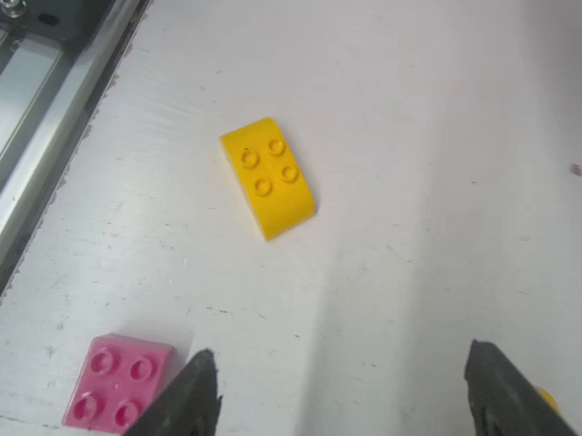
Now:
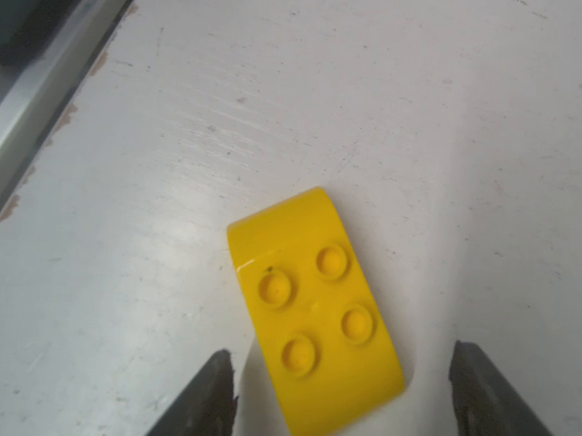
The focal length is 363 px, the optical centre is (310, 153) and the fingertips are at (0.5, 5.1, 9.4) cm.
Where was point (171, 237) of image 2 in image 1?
[183, 148]
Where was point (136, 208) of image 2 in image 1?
[161, 132]
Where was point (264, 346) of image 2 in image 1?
[245, 182]
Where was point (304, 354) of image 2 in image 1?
[264, 185]
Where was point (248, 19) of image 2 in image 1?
[218, 23]
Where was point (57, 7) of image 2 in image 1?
[97, 14]
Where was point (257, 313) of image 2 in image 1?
[241, 168]
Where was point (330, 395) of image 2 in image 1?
[279, 204]
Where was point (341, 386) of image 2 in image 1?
[284, 200]
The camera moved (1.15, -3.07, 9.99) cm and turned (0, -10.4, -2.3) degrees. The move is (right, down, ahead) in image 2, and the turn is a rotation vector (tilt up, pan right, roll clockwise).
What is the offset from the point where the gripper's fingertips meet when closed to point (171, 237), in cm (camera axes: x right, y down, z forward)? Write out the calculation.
Same point in image 1: (183, 148)
Lens distortion: small
With the camera's turn undone = (183, 148) rotated by (0, 10.4, 2.3) degrees = (254, 145)
Parallax in y = 145 − 237 = -92 px
Pixels from centre = 145 − 153 = -8 px
Depth = (focal length × move down − pixels from centre × move ahead) ÷ parallax = (363 × (-3.07) − (-8) × 9.99) ÷ (-92) = (-1114.41 − (-79.92)) ÷ (-92) = -1034.49 ÷ (-92) = 11.2 cm
Right of the camera ≈ -4.3 cm
Down from the camera ≈ 2.4 cm
From the fingertips = (right, down, depth) − fingertips = (-4.3, 2.4, 11.2) − (0.5, 5.1, 9.4) = (-4.8, -2.7, 1.8) cm
Between the fingers? no
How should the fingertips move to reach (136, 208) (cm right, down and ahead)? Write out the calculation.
Same point in image 1: (161, 132)
Lens distortion: small
With the camera's turn undone = (161, 132) rotated by (0, 10.4, 2.3) degrees = (234, 129)
Parallax in x = 234 − 136 = 98 px
Pixels from centre = 234 − 310 = -76 px
Depth = (focal length × move right − pixels from centre × move ahead) ÷ parallax = (363 × 1.15 − (-76) × 9.99) ÷ 98 = (417.45 − (-759.24)) ÷ 98 = 1176.69 ÷ 98 = 12.0 cm
Right of the camera = (x − centre x) × depth ÷ focal length = (136 − 310) × 12.0 ÷ 363 = -5.8 cm
Down from the camera = (y − centre y) × depth ÷ focal length = (208 − 153) × 12.0 ÷ 363 = 1.8 cm
From the fingertips = (right, down, depth) − fingertips = (-5.8, 1.8, 12.0) − (0.5, 5.1, 9.4) = (-6.3, -3.3, 2.6) cm
Between the fingers? no
